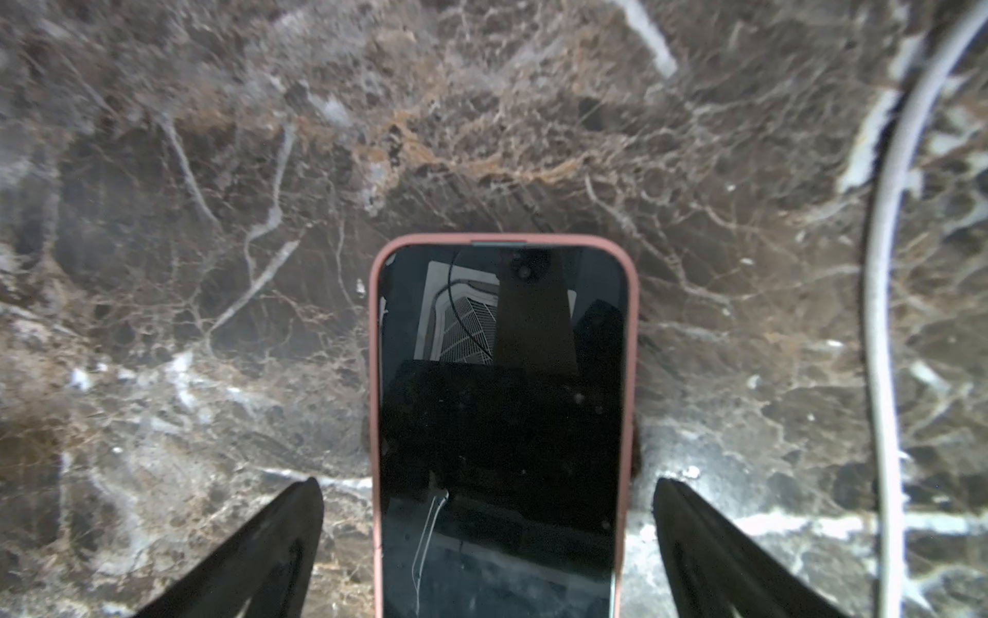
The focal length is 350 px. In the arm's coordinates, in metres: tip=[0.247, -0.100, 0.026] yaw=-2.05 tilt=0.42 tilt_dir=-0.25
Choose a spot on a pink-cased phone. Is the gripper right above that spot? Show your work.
Pink-cased phone: pixel (417, 239)
Spot straight below the gripper: (488, 474)
Gap right in the picture ~ -0.022 m
Gap up in the picture ~ 0.066 m
Picture right, in the arm's axes = (cos(yaw), sin(yaw)) = (cos(-2.05), sin(-2.05)) = (-0.461, -0.887)
Picture up, in the arm's axes = (-sin(yaw), cos(yaw)) = (0.887, -0.461)
Move = gap right * picture right + gap up * picture up = -0.022 * (-0.461, -0.887) + 0.066 * (0.887, -0.461) = (0.069, -0.011) m
Goal = tip + move = (0.247, -0.100) + (0.069, -0.011) = (0.316, -0.111) m
Distance to move = sqrt(0.069**2 + (-0.011)**2) = 0.070 m
Lined up (within 0.02 m)? 0.070 >= 0.02, so no
